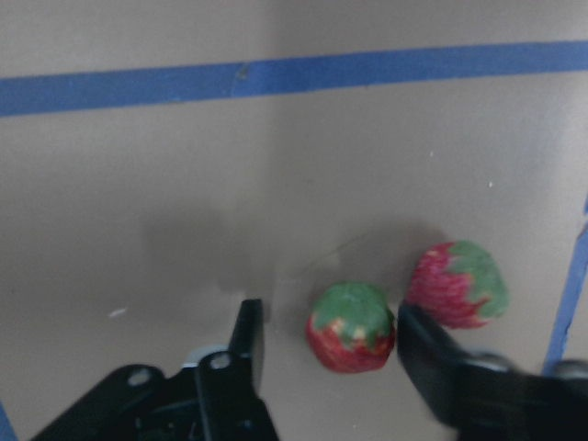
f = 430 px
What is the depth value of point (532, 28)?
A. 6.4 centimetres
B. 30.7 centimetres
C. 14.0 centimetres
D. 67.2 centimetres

C.

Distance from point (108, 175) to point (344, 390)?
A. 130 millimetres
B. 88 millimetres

A.

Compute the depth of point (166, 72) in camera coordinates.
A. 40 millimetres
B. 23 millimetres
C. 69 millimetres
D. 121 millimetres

D.

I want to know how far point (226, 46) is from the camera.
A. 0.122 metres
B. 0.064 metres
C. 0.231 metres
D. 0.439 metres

A.

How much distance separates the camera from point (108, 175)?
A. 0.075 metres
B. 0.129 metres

B.

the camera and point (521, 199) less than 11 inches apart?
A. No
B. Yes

B.

